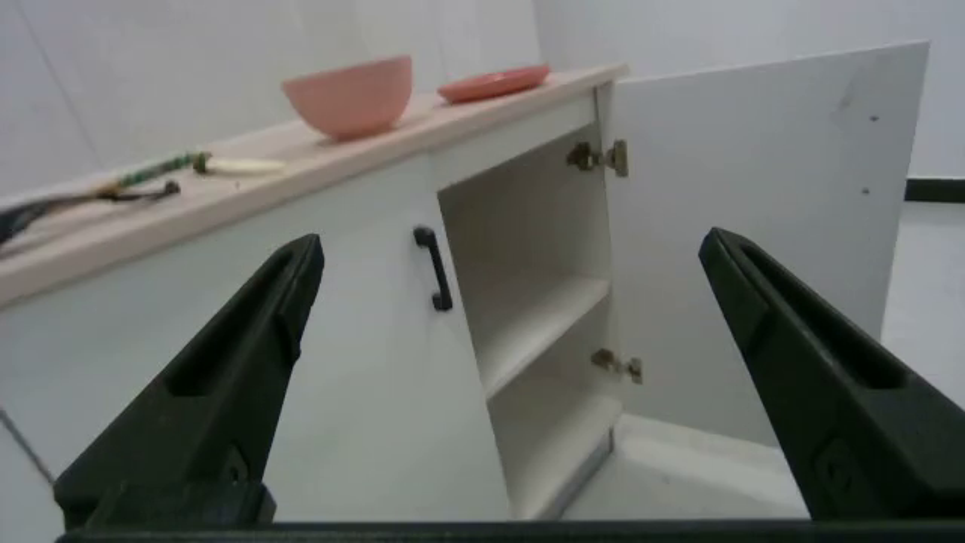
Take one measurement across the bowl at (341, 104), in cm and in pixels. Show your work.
True size ≈ 12.8 cm
Edge pixels: (298, 113), (410, 90)
Apparent size = √((410 − 298)² + (113 − 90)²) = 114 px
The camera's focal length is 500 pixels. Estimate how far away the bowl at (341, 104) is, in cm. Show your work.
Distance from the camera = focal length × true size ÷ apparent size = 500 × 12.8 ÷ 114 = 56.1 cm
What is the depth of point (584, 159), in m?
0.83
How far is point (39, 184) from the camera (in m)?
0.75
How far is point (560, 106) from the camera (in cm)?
72.1
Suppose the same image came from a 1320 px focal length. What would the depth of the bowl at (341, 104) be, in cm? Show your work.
Distance from the camera = focal length × true size ÷ apparent size = 1320 × 12.8 ÷ 114 = 148.2 cm
